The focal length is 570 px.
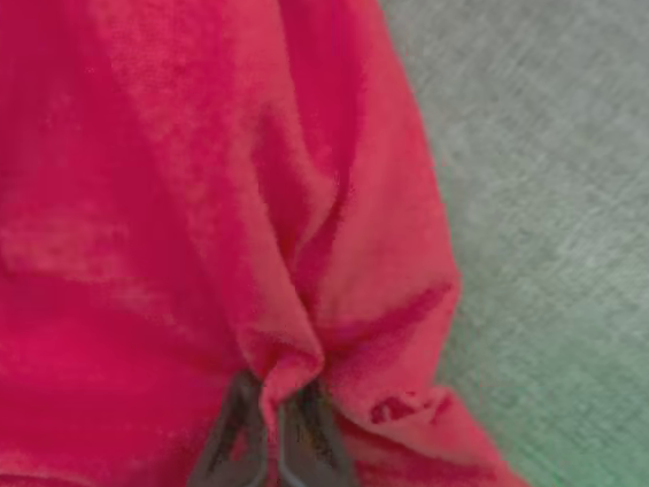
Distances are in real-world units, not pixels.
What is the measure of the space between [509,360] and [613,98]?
0.04 metres

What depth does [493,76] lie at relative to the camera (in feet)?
0.27

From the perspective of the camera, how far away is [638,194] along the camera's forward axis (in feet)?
0.27

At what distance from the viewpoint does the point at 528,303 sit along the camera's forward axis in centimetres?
8.6

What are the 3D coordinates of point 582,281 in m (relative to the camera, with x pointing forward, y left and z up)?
(0.085, -0.036, -0.006)

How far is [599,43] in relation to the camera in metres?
0.08

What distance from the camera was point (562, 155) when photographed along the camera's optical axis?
83mm

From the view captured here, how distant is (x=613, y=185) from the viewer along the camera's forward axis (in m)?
0.08

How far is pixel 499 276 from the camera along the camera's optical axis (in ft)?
0.28

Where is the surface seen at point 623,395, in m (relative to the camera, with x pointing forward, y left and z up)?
(0.084, -0.042, -0.022)

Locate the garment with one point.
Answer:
(39,159)

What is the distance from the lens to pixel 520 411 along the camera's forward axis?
8.6cm
